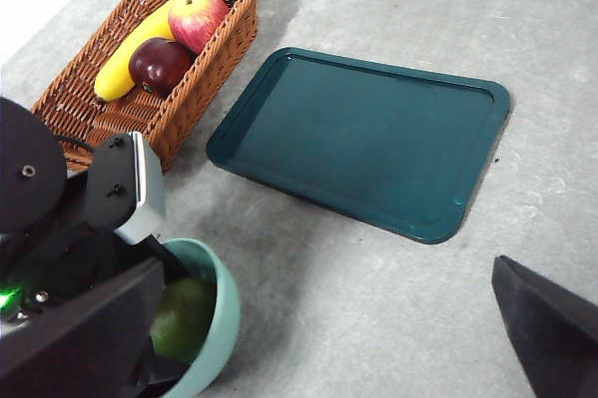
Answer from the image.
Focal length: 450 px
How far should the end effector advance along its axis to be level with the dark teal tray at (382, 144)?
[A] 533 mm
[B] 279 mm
B
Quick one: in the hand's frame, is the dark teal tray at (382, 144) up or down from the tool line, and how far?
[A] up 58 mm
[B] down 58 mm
B
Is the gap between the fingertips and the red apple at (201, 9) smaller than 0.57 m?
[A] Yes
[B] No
A
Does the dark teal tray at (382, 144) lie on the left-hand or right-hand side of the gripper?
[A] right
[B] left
A
